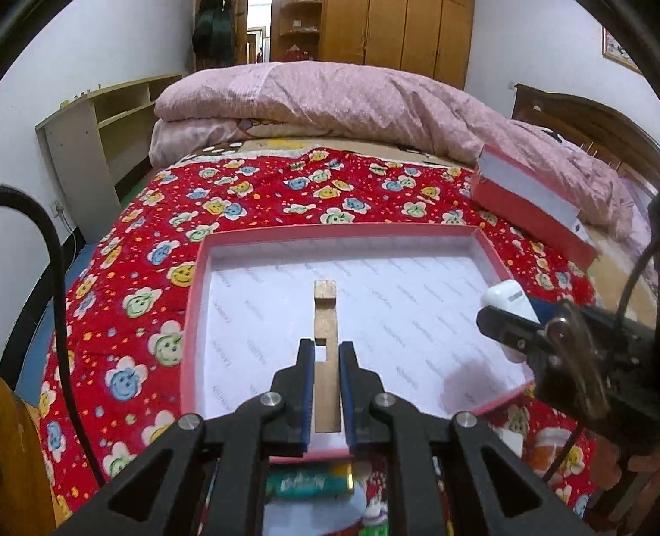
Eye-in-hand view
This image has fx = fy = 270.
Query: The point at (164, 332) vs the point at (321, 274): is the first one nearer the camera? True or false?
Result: true
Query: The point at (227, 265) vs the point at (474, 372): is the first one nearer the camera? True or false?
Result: false
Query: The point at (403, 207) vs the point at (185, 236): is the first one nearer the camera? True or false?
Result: false
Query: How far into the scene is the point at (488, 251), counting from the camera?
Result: ~0.247 m
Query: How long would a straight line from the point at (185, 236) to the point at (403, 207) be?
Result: ~0.289 m
